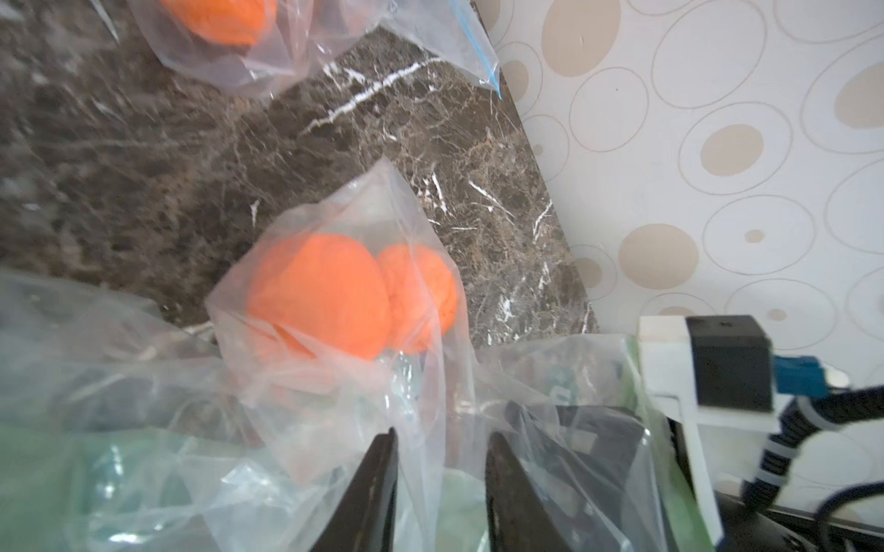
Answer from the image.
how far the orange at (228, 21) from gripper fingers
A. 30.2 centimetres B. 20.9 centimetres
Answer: B.
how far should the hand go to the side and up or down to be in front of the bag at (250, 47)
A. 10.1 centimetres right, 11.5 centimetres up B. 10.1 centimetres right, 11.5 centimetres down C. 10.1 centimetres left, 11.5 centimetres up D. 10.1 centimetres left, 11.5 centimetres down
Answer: C.
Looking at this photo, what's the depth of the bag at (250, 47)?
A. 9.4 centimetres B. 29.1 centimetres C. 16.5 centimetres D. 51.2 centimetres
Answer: C.
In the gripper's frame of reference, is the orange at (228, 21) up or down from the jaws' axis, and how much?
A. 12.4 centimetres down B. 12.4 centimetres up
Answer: B.
